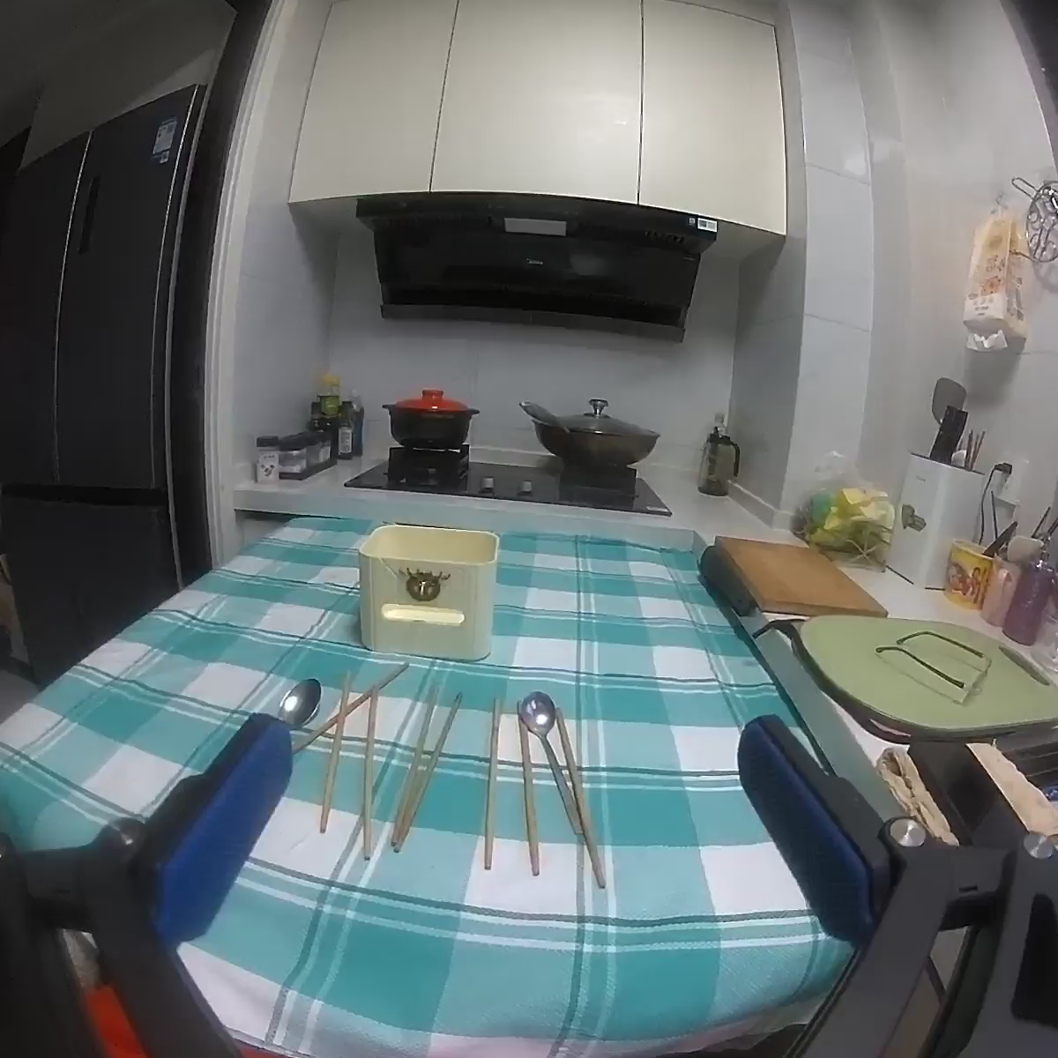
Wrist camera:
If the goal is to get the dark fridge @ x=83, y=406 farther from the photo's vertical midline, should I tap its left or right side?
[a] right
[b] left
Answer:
a
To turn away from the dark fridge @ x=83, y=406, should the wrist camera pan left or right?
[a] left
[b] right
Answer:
b
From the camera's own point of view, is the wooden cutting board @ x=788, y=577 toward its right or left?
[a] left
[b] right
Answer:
b
